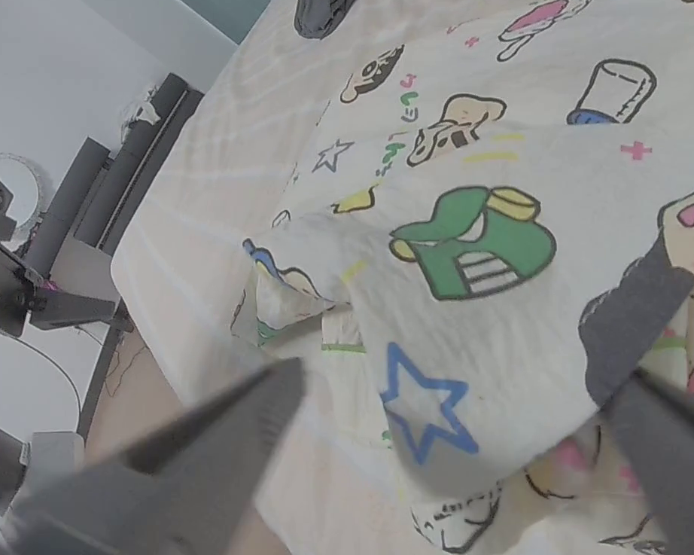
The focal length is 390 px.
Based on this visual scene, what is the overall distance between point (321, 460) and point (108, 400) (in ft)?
9.069

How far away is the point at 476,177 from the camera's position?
0.377ft

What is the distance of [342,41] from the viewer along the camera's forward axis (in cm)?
41.9

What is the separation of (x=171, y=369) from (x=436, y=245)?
405 mm

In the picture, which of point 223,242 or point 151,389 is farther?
point 151,389

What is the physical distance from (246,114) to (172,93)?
215.1 cm

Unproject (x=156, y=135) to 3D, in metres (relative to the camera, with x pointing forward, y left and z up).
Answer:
(2.303, 1.235, 0.818)

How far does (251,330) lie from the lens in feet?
0.848

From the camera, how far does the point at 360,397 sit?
0.177m

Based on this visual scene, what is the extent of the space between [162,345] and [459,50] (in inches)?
18.33

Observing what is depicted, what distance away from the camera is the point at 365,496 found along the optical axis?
176 mm

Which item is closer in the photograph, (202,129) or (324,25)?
(324,25)

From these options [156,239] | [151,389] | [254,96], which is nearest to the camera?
[254,96]

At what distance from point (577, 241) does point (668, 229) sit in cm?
2.3

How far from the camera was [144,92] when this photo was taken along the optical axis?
2.253m

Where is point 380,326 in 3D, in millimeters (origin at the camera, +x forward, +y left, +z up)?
(91, -7, -11)

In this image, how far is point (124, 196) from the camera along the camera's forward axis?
226.9 cm

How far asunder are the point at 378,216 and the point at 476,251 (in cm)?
4.5

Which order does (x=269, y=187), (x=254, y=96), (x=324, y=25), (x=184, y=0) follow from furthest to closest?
(x=184, y=0) → (x=254, y=96) → (x=324, y=25) → (x=269, y=187)

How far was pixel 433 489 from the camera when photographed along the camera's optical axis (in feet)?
0.289

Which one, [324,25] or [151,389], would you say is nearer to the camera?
[324,25]

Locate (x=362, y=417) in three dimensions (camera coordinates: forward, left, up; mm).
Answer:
(173, -5, -61)

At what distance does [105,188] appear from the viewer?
7.171 ft
